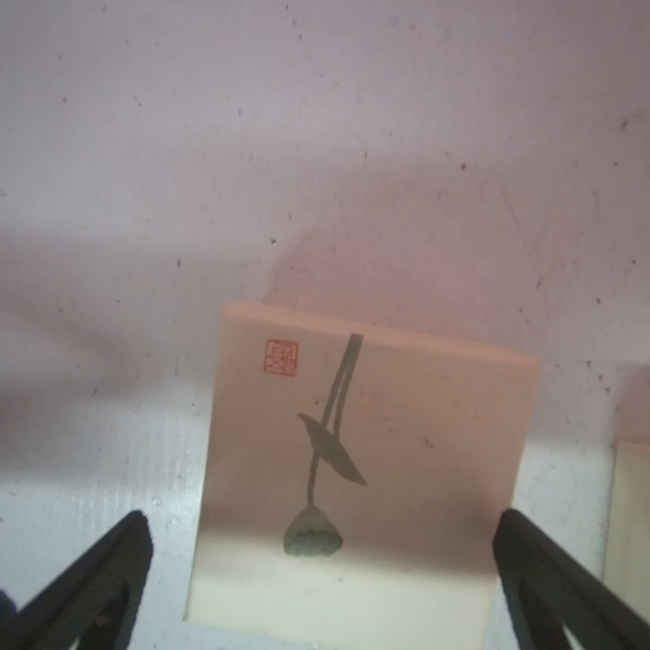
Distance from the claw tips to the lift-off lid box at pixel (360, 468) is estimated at 1.7 centimetres.
